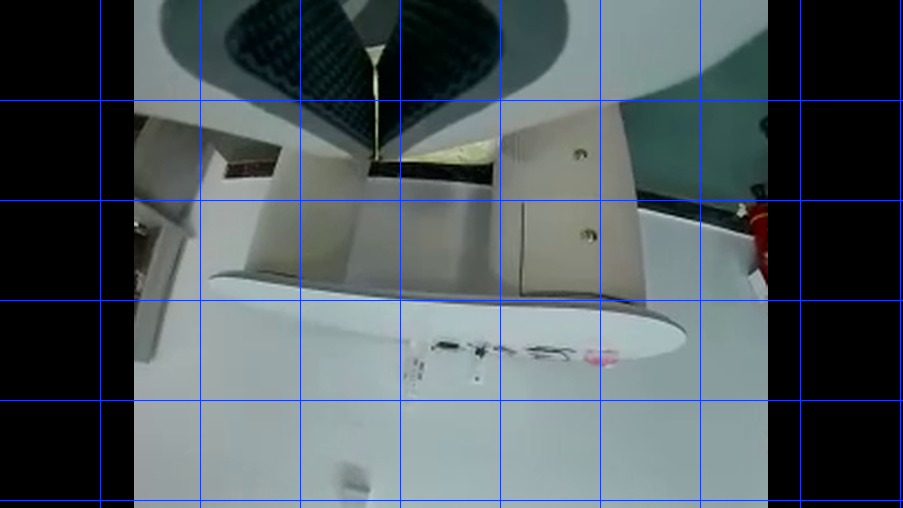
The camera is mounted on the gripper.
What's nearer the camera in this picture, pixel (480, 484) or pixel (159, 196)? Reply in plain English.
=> That's pixel (480, 484).
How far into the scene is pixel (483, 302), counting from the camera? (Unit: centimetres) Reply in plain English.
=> The camera is 63.6 cm from pixel (483, 302).
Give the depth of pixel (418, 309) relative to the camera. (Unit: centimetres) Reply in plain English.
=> Pixel (418, 309) sits about 70.6 cm away.
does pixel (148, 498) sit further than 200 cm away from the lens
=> Nope.
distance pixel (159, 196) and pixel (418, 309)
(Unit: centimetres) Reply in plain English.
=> Looks like 124.7 cm.
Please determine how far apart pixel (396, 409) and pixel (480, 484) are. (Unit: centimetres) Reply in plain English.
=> Estimated: 37.1 cm.
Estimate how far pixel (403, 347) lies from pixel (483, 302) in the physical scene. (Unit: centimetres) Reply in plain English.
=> 54.3 cm
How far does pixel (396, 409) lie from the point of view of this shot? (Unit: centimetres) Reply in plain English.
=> Close to 100.2 cm.
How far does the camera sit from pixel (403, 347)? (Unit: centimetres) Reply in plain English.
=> Pixel (403, 347) sits about 108.2 cm away.
